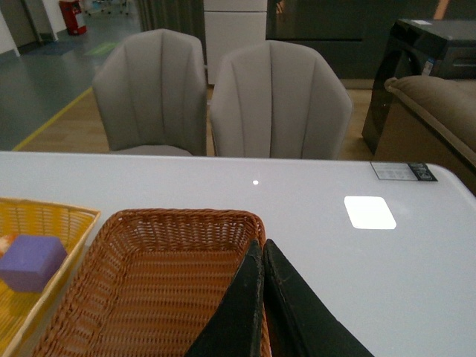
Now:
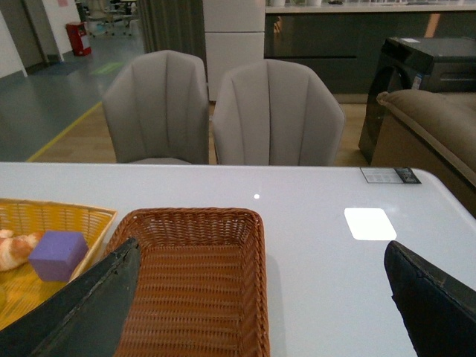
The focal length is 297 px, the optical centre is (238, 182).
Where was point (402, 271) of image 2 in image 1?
on the gripper
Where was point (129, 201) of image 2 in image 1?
[117, 197]
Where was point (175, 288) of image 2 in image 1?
[164, 303]
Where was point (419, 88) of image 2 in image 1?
[430, 74]
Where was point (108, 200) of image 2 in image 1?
[94, 196]
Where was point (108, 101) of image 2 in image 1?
[99, 85]
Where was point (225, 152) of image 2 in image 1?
[223, 142]
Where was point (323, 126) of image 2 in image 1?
[329, 115]
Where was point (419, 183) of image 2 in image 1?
[436, 180]
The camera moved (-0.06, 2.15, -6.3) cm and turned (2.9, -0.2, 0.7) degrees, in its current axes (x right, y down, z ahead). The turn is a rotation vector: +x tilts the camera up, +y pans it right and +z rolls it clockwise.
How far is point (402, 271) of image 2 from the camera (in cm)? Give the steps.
In image 1: it moves with the camera, so can't triangulate
Depth by eye ≈ 8.9 cm
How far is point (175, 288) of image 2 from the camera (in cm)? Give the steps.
In image 1: (164, 303)
Lens distortion: small
Without the rotation = (164, 303) rotated by (-2.9, 0.2, -0.7) degrees = (165, 322)
Shift in y = 322 − 288 = 34 px
Pixels from centre = 322 − 182 = 140 px
Depth = (focal length × move down − pixels from centre × move ahead) / shift = (297 × 2.15 − 140 × (-6.3)) / 34 = (638.55 − (-882)) / 34 = 1520.55 / 34 = 44.7 cm
